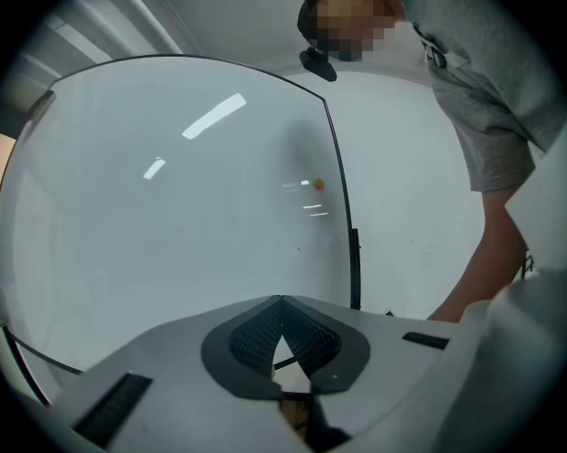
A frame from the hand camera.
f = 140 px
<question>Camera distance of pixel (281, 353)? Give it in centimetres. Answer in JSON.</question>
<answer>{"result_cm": 25.5}</answer>
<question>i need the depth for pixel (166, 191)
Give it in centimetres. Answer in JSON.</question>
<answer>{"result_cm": 19.1}</answer>
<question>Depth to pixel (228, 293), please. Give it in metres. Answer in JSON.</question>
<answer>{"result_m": 0.224}</answer>
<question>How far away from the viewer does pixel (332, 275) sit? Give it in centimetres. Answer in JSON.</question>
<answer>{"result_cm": 35.0}</answer>
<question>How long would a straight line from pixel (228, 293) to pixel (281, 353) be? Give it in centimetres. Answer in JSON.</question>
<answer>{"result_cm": 20.4}</answer>
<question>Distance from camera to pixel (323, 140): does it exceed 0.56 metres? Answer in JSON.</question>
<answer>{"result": false}</answer>
